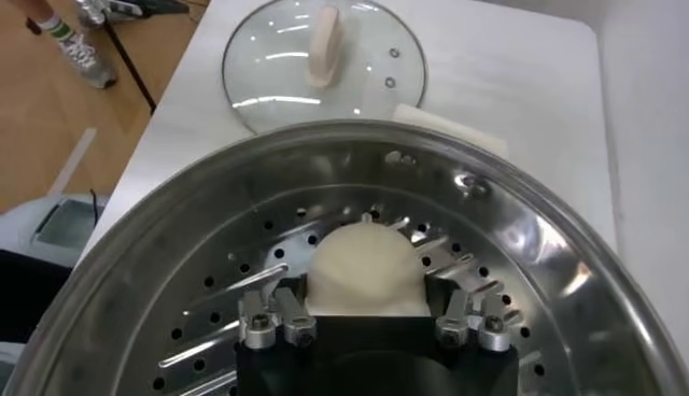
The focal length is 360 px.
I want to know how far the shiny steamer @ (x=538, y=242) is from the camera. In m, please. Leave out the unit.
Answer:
0.209
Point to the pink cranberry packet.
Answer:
not visible
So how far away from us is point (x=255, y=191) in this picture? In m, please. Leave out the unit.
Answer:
0.238
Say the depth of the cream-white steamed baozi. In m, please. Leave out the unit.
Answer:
0.236
